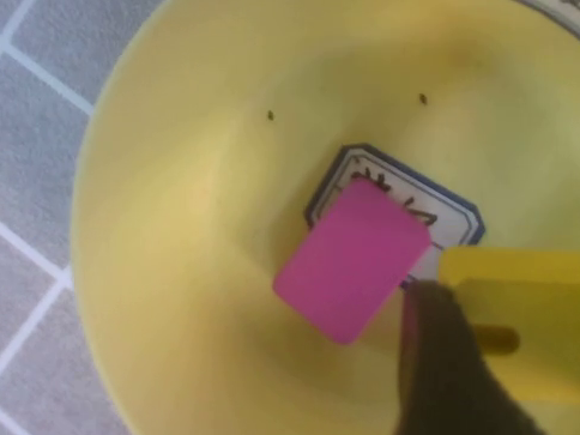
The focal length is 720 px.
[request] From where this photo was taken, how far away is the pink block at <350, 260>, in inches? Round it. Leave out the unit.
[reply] 6
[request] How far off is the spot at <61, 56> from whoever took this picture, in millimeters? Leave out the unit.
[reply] 179
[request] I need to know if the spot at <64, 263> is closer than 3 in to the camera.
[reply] nope
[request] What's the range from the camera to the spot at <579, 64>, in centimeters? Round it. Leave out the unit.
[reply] 15
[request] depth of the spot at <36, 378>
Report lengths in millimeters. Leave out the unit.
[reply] 185
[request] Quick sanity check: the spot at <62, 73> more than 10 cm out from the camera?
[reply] yep
